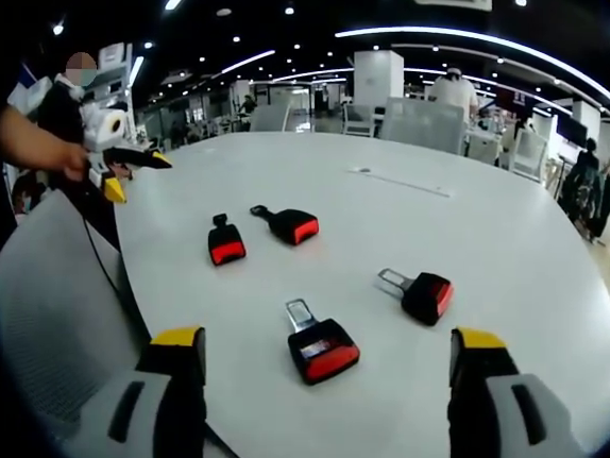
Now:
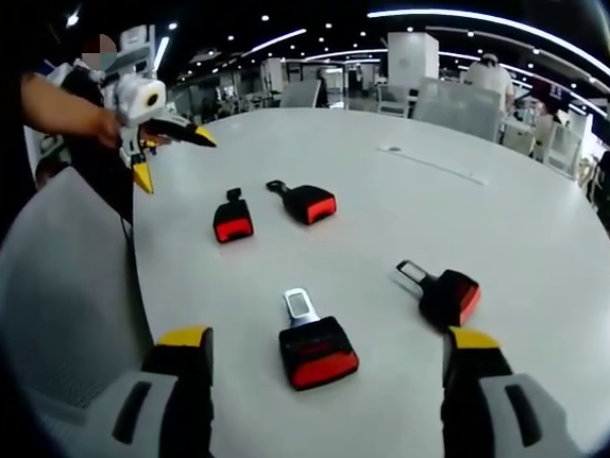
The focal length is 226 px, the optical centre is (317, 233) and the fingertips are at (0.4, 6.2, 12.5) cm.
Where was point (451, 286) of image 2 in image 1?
[426, 285]
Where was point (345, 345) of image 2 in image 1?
[347, 341]
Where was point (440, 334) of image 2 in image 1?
[424, 326]
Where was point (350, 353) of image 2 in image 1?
[351, 346]
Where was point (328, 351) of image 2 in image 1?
[334, 347]
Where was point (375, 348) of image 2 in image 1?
[370, 341]
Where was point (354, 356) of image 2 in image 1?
[355, 349]
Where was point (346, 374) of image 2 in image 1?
[350, 365]
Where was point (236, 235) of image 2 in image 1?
[230, 257]
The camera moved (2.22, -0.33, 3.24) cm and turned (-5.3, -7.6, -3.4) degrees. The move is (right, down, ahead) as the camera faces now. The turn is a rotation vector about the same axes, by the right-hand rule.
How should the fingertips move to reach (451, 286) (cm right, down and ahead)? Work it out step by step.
Match in image 1: (426, 285)
Lens distortion: noticeable, but triangulation still works here
Without the rotation = (426, 285) rotated by (5.3, 7.6, 3.4) degrees = (460, 274)
Parallax in y = 274 - 286 = -12 px
Pixels from centre = 274 - 233 = 41 px
Depth = (focal length · move down - pixels from centre · move ahead) / parallax = (226 · (-0.33) - 41 · 3.24) / (-12) = (-74.58 - 132.84) / (-12) = -207.42 / (-12) = 17.3 cm
Right of the camera ≈ 12.0 cm
Down from the camera ≈ 4.7 cm
Offset = (right, down, depth) - fingertips = (12.0, 4.7, 17.3) - (0.4, 6.2, 12.5) = (11.6, -1.5, 4.8) cm
Would the fingertips close on that exact spot? no
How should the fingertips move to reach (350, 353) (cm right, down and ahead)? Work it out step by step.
Match in image 1: (351, 346)
Lens distortion: noticeable, but triangulation still works here
Without the rotation = (351, 346) rotated by (5.3, 7.6, 3.4) degrees = (374, 326)
Parallax in y = 326 - 353 = -27 px
Pixels from centre = 326 - 233 = 93 px
Depth = (focal length · move down - pixels from centre · move ahead) / parallax = (226 · (-0.33) - 93 · 3.24) / (-27) = (-74.58 - 301.32) / (-27) = -375.9 / (-27) = 13.9 cm
Right of the camera ≈ 2.2 cm
Down from the camera ≈ 8.2 cm
Offset = (right, down, depth) - fingertips = (2.2, 8.2, 13.9) - (0.4, 6.2, 12.5) = (1.8, 2.0, 1.4) cm
Would the fingertips close on that exact spot? no
